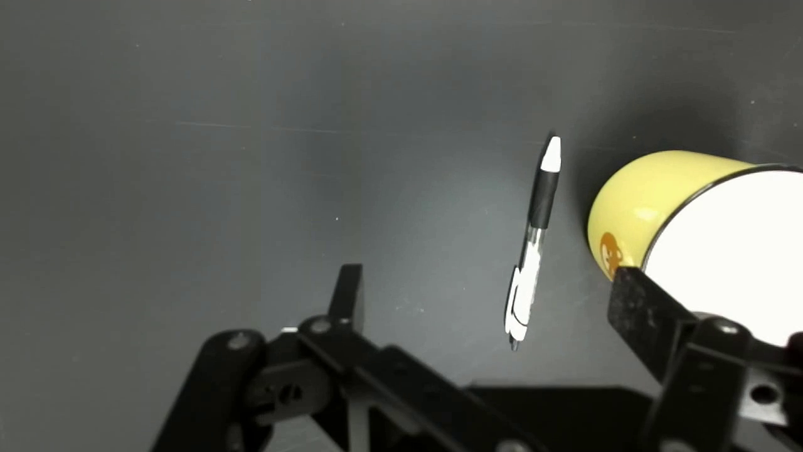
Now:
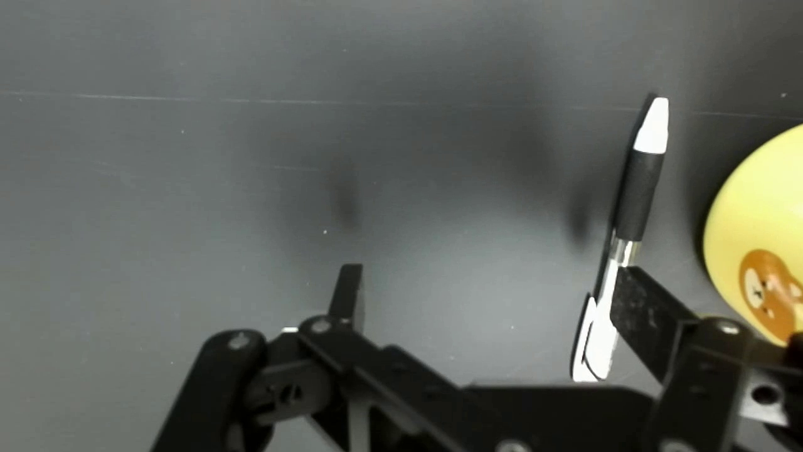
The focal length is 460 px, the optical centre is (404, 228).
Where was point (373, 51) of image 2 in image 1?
[371, 100]
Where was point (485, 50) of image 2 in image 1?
[444, 102]
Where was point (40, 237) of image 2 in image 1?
[131, 219]
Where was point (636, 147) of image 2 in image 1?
[542, 168]
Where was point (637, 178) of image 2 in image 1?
[543, 188]
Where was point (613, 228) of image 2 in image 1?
[529, 221]
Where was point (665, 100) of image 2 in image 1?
[558, 138]
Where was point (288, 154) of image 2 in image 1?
[311, 166]
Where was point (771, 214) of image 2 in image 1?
[614, 211]
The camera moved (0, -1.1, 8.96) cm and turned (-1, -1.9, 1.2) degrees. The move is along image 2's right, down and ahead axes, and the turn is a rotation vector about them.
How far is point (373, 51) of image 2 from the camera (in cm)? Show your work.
Match in image 1: (371, 100)
Lens distortion: small
Corrected for the turn = (371, 100) rotated by (1, 1.9, -1.2) degrees = (383, 92)
Shift in y = 92 - 51 = 41 px
Pixels from centre = 92 - 228 = -136 px
Depth = (focal length × move down - pixels from centre × move ahead) / shift = (460 × (-1.1) - (-136) × 8.96) / 41 = (-506 - (-1218.56)) / 41 = 712.56 / 41 = 17.4 cm
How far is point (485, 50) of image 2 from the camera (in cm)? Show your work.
Match in image 1: (444, 102)
Lens distortion: small
Corrected for the turn = (444, 102) rotated by (1, 1.9, -1.2) degrees = (457, 92)
Shift in y = 92 - 50 = 42 px
Pixels from centre = 92 - 228 = -136 px
Depth = (focal length × move down - pixels from centre × move ahead) / shift = (460 × (-1.1) - (-136) × 8.96) / 42 = (-506 - (-1218.56)) / 42 = 712.56 / 42 = 17.0 cm
